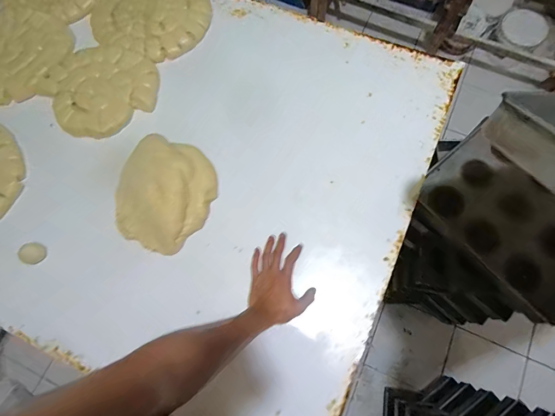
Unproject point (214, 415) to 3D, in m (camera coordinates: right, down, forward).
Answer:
(-0.118, 0.393, 0.627)

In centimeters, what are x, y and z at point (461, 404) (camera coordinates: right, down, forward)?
(58.9, 62.8, 104.2)

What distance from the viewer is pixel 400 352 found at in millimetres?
1369

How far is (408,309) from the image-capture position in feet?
4.635

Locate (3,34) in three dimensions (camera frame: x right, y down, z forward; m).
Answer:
(-0.739, -0.469, 0.903)

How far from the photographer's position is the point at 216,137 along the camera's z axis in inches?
32.46

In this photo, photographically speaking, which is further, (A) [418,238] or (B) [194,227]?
(A) [418,238]

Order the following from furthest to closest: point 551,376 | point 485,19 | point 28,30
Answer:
point 485,19, point 551,376, point 28,30

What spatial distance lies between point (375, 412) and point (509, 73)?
169.7 cm

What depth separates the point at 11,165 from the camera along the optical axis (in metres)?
0.790

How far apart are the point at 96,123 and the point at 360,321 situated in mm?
768

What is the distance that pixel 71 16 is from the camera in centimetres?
93.7

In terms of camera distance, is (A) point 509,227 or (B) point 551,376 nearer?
(A) point 509,227

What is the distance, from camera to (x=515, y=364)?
1.342 metres

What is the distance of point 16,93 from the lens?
2.808ft

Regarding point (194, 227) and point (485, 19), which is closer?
point (194, 227)

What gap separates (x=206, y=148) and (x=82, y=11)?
1.872 ft

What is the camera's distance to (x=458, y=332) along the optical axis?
4.363 feet

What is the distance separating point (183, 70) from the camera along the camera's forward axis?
2.844 feet

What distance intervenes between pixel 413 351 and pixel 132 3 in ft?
5.163

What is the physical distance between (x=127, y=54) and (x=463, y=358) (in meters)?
1.577

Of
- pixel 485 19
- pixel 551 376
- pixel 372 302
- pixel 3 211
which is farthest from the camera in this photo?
pixel 485 19

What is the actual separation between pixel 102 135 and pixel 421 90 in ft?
2.599
